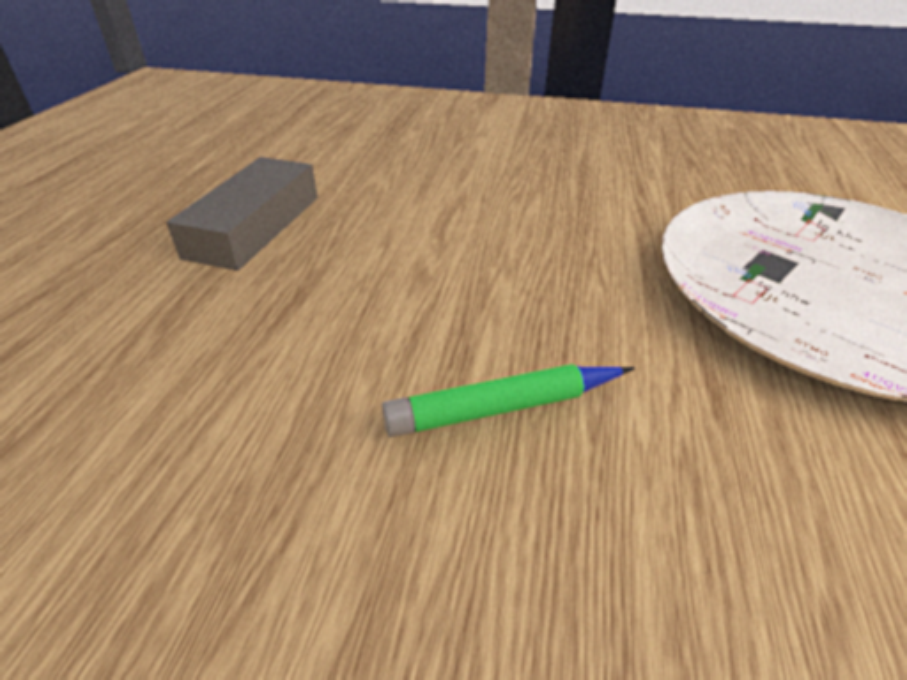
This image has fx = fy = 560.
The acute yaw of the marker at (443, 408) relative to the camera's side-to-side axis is 16 deg.
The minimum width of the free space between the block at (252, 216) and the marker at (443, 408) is 6.1 inches.
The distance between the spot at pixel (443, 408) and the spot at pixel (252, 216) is 7.5 inches.
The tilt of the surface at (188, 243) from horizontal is 90 deg.
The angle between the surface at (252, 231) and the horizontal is 90 deg.
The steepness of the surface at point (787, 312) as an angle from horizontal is 0 deg.
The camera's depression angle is 41 deg.
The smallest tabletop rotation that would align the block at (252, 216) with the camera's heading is 17 deg.
